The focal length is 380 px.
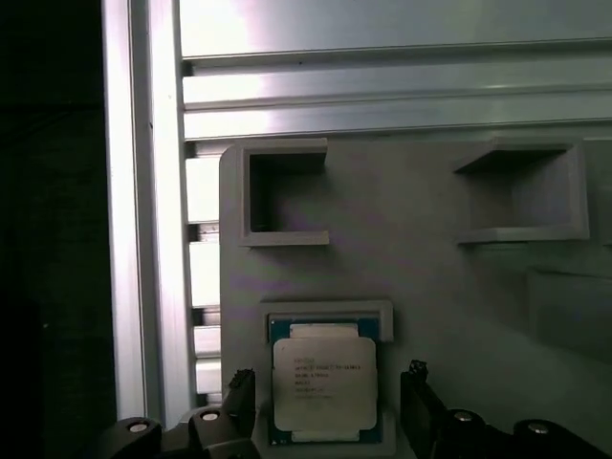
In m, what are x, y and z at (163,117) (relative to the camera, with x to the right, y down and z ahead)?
(-0.068, -0.057, 0.182)

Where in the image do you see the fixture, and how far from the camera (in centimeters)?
(431,269), 17.4 centimeters

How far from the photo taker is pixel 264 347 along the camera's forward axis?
16.4 cm

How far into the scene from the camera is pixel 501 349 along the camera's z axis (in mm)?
173

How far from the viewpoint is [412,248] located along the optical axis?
17.4cm

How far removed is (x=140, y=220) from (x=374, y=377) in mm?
128

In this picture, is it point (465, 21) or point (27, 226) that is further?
point (27, 226)

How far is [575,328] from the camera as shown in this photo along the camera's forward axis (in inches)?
5.79

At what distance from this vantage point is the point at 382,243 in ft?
0.572

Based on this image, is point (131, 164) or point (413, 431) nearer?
point (413, 431)

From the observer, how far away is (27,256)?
3.309 ft

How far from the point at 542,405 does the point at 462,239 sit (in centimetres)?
8.7

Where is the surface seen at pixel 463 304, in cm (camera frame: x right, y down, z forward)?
(7.3, 3.2, 17.3)

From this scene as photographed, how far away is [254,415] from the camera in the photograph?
0.147 m

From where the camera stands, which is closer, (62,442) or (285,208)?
(285,208)

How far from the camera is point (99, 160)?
1.012 meters

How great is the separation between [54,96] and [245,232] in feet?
3.779

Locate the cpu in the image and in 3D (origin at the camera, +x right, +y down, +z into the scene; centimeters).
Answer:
(323, 382), at (0.8, 6.1, 15.6)

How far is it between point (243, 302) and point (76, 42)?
45.60 inches
